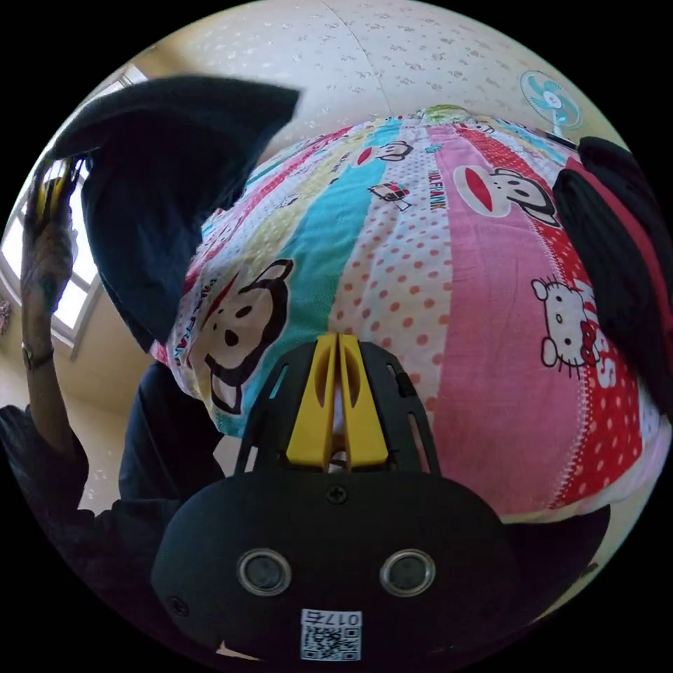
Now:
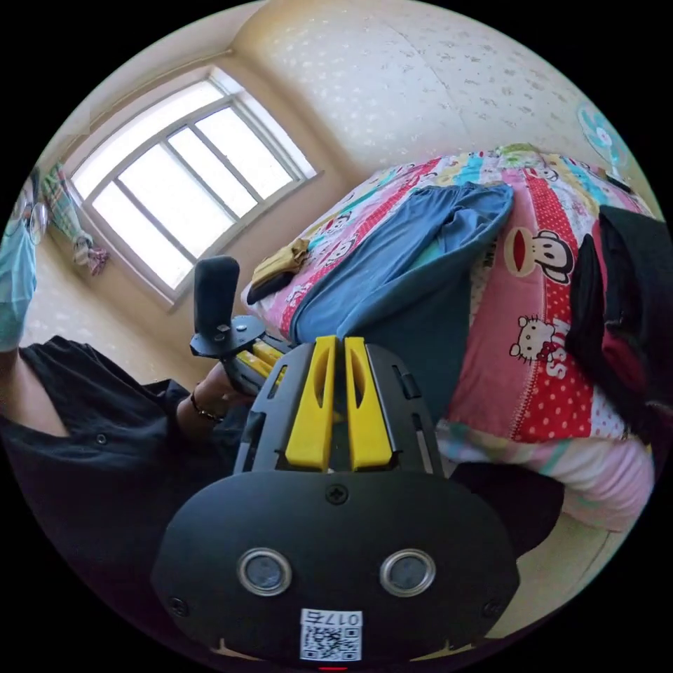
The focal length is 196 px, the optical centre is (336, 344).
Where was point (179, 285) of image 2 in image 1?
[77, 321]
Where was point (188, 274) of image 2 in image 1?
[83, 306]
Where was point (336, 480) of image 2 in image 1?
on the gripper
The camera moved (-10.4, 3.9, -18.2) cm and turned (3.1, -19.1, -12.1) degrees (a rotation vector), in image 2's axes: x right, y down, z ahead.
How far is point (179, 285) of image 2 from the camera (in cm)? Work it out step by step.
Match in image 1: (77, 321)
Lens distortion: too large to triangulate
Depth ≈ 134.5 cm
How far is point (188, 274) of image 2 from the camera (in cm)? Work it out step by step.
Match in image 1: (83, 306)
Lens distortion: too large to triangulate
Depth ≈ 137.2 cm
